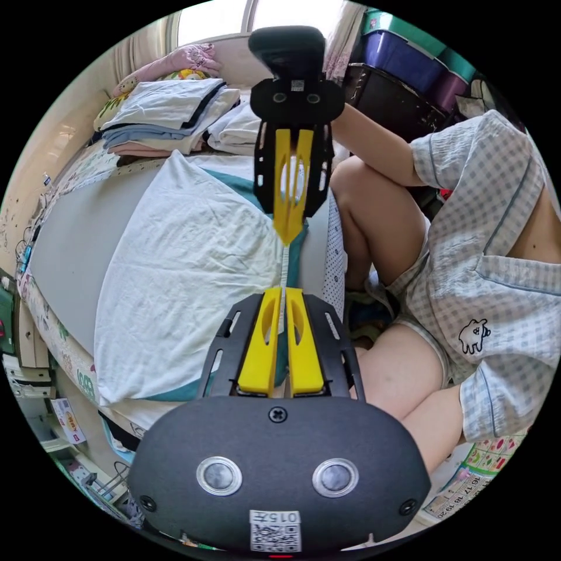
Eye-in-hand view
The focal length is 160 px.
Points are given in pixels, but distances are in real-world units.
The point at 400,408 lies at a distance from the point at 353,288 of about fifty-four centimetres.
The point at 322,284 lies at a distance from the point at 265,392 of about twenty-two centimetres.
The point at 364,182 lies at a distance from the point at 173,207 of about forty-one centimetres.
